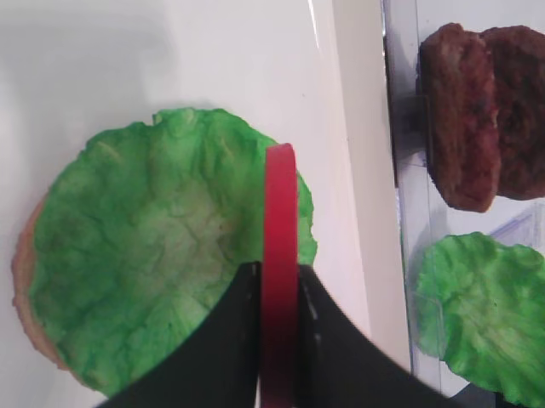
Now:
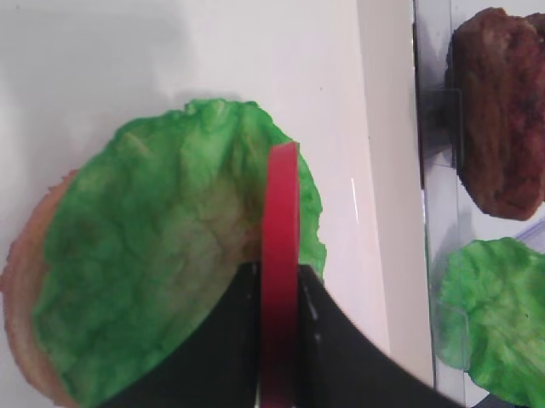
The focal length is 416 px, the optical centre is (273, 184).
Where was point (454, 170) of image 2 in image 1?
[425, 169]
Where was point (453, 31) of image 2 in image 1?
[420, 43]
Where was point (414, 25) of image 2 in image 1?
[385, 38]
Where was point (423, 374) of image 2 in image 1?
[401, 360]
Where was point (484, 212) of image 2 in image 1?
[449, 205]
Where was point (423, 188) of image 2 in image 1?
[397, 186]
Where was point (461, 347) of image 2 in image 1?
[436, 335]
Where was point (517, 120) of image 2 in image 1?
[470, 121]
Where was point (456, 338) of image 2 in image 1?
[431, 327]
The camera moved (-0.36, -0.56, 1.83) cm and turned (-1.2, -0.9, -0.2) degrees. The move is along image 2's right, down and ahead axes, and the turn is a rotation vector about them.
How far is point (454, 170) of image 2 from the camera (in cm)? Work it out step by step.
Same point in image 1: (425, 169)
Lens distortion: small
With the camera's turn undone = (425, 169) rotated by (1.2, 0.9, 0.2) degrees = (433, 161)
Parallax in x = 433 - 454 = -21 px
Pixels from centre = 433 - 273 = 160 px
Depth = (focal length * move right - pixels from centre * move ahead) / parallax = (416 * (-0.36) - 160 * 1.83) / (-21) = (-149.76 - 292.8) / (-21) = -442.56 / (-21) = 21.1 cm
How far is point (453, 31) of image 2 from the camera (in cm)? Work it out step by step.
Same point in image 1: (420, 43)
Lens distortion: small
With the camera's turn undone = (420, 43) rotated by (1.2, 0.9, 0.2) degrees = (429, 33)
Parallax in x = 429 - 453 = -24 px
Pixels from centre = 429 - 273 = 156 px
Depth = (focal length * move right - pixels from centre * move ahead) / parallax = (416 * (-0.36) - 156 * 1.83) / (-24) = (-149.76 - 285.48) / (-24) = -435.24 / (-24) = 18.1 cm
